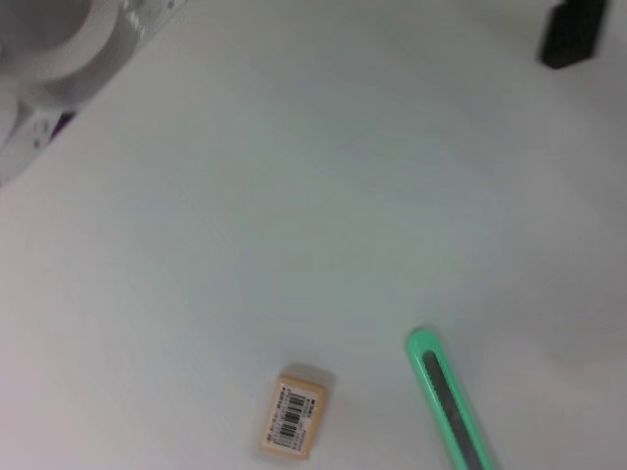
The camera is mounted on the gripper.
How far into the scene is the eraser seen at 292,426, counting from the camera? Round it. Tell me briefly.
Close to 27 cm.

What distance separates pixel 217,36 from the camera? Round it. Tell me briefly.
Looks like 29 cm.

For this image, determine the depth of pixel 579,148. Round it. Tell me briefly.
30 cm.

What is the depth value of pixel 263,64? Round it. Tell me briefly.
Around 29 cm.

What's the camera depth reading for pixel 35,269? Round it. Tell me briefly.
27 cm.

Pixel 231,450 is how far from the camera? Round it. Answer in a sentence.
It's 27 cm away.

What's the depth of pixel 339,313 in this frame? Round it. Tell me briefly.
About 28 cm.

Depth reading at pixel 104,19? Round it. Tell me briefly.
28 cm from the camera.

